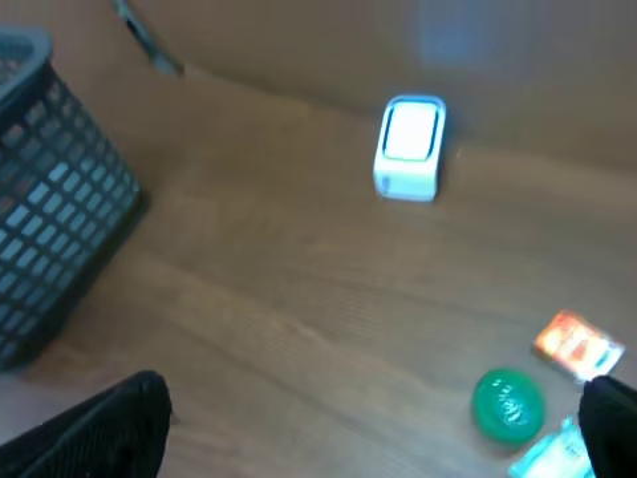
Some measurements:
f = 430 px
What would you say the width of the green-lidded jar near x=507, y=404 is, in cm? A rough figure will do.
6 cm
